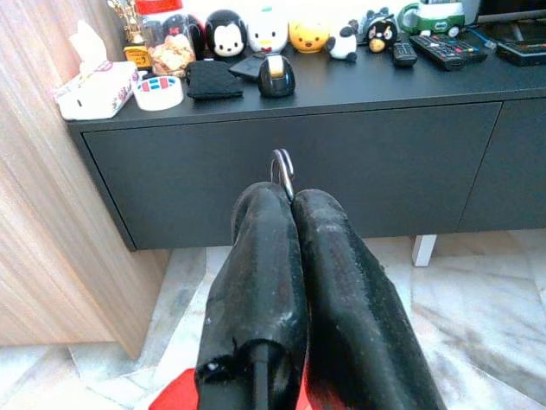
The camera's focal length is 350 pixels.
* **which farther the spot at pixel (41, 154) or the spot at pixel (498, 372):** the spot at pixel (498, 372)
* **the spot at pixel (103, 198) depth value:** 28.9 inches
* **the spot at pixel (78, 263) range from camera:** 25.6 inches
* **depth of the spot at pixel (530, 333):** 32.6 inches
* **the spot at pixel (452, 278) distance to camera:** 37.7 inches
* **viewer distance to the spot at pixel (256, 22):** 31.7 inches
